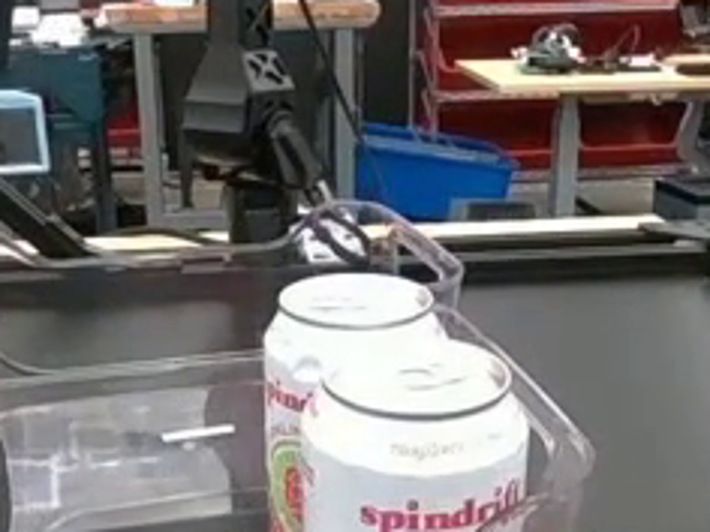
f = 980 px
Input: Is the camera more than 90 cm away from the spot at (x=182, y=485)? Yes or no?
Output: no
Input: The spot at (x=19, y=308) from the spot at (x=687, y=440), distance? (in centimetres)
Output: approx. 46.4 cm
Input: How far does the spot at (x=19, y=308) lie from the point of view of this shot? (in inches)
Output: approx. 27.7 in
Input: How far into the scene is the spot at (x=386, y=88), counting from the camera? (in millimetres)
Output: approx. 3013 mm
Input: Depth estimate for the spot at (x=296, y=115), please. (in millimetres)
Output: approx. 737 mm
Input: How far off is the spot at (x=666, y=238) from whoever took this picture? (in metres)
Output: approx. 0.833 m
